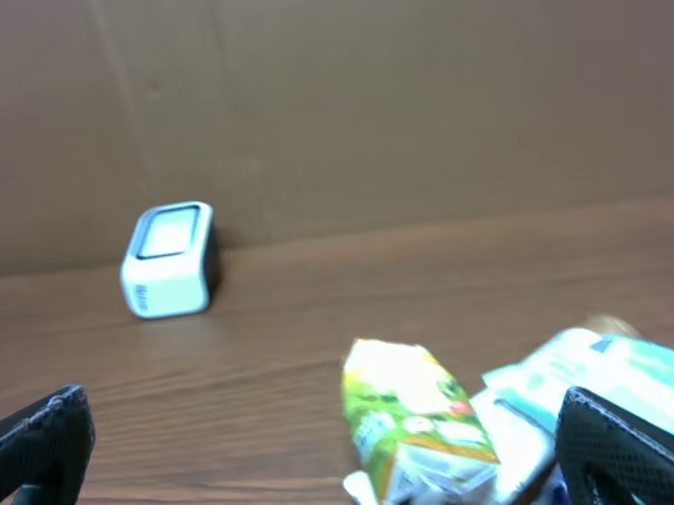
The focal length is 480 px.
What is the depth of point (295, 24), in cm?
54.8
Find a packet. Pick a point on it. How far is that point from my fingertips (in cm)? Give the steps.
Where the fingertips would meet: pixel (320, 412), depth ≈ 9.5 cm
Packet: pixel (430, 461), depth ≈ 23.5 cm
Forward = object depth − fingertip depth = 23.5 − 9.5 = 14.0 cm
Right of the fingertips ≈ 5.4 cm
Down from the fingertips ≈ 7.6 cm
Total distance = √(forward² + right² + down²) = √(14.0² + 5.4² + 7.6²) = 16.8 cm
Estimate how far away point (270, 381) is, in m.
0.410
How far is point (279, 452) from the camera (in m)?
0.339
